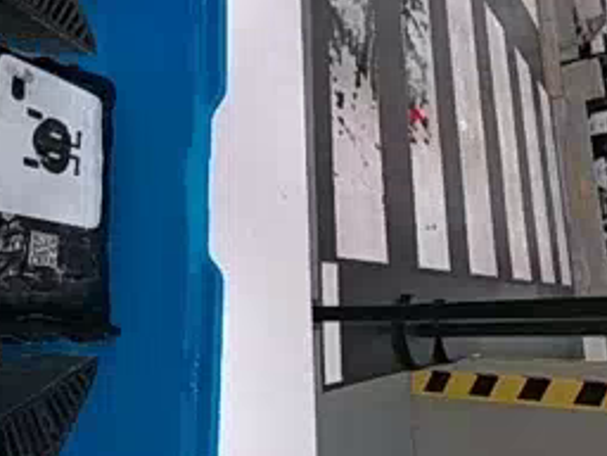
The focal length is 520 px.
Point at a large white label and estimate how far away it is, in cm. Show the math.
Position in the image: (46, 148)
Edge pixels: (41, 218), (55, 76)
Size in the image = √((55 − 41)² + (218 − 76)²) = 143 px
Actual size ≈ 6.4 cm
Distance = focal length × actual size ÷ size in the image = 520 × 6.4 ÷ 143 = 23.3 cm
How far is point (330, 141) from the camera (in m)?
1.954
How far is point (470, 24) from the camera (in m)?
3.673
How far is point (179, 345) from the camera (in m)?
0.229
